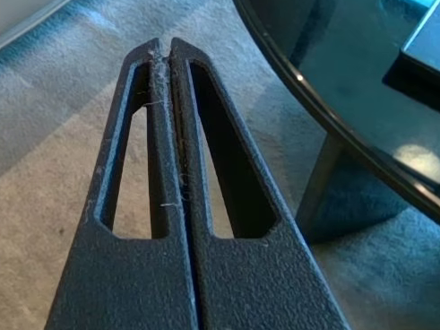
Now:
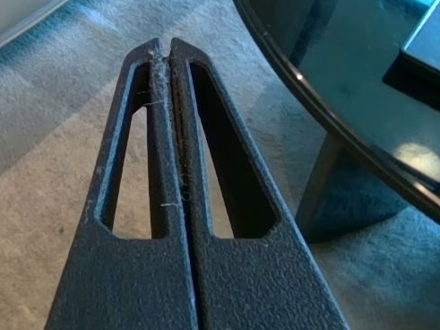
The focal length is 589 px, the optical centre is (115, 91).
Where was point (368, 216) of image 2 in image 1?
[368, 217]
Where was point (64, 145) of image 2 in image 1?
[65, 146]
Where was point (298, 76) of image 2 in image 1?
[299, 77]
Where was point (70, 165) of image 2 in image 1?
[70, 166]
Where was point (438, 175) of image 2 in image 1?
[438, 176]
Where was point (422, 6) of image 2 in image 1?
[422, 7]
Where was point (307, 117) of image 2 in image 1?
[307, 117]
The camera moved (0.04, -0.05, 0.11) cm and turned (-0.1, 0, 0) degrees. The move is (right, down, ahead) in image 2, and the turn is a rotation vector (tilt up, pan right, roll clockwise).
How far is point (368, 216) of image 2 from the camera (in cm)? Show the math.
In image 1: (368, 217)
Lens distortion: small
Corrected for the turn = (368, 217) rotated by (0.1, 0, 0) degrees = (368, 216)
Shift in x = 368 - 368 = 0 px, too small to triangulate
Depth by eye ~ 92.1 cm
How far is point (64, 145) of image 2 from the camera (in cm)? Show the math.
In image 1: (65, 146)
Lens distortion: small
Corrected for the turn = (65, 146) rotated by (0.1, 0, 0) degrees = (65, 145)
Shift in x = 65 - 64 = 1 px, too small to triangulate
Depth by eye ~ 103.8 cm
